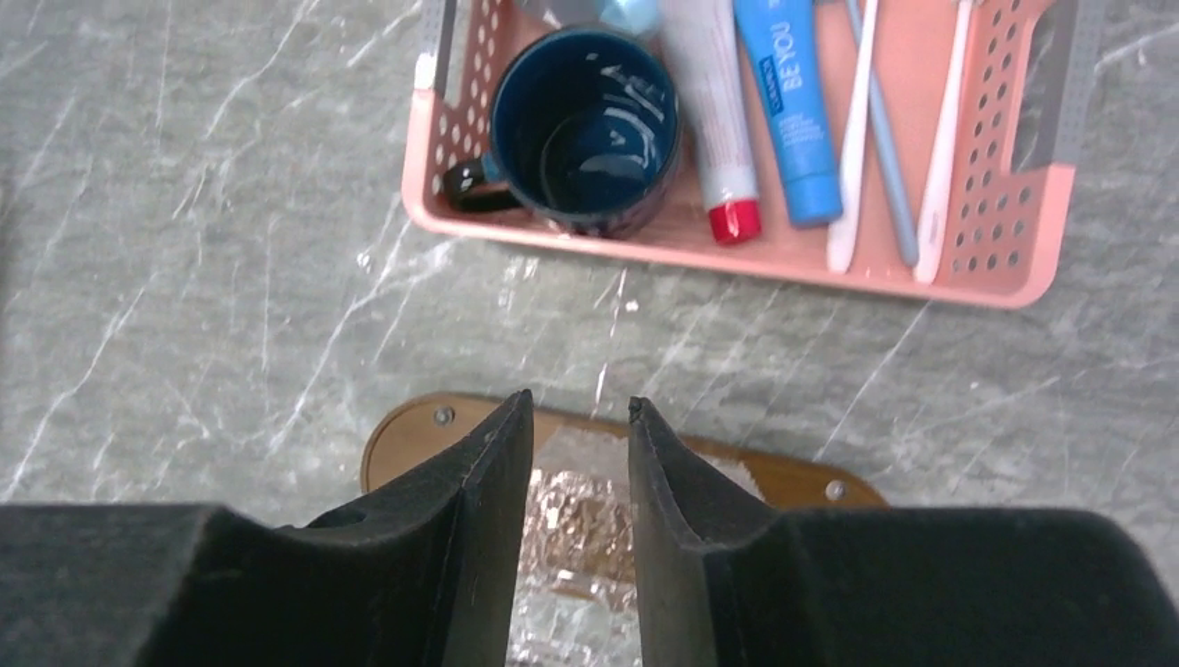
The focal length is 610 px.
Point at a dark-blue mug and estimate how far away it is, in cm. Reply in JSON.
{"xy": [583, 131], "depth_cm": 34.4}
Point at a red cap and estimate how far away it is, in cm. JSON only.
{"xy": [734, 218], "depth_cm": 32.4}
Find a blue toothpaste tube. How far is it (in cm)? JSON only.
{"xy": [772, 45], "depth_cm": 32.8}
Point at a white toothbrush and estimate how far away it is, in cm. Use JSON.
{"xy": [934, 200], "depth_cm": 33.3}
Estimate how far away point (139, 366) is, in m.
0.389
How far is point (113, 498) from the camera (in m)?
0.394
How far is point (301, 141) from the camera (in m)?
0.375
